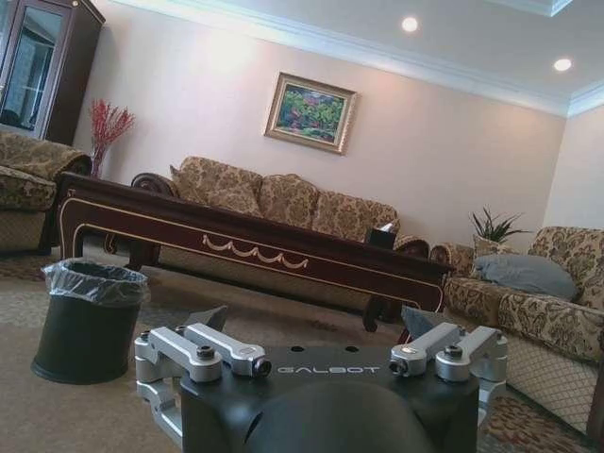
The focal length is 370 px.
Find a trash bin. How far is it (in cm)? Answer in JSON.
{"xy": [89, 321], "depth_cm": 88.4}
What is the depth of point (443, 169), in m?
3.698
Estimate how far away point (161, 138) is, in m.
3.589
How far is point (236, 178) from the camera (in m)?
3.309
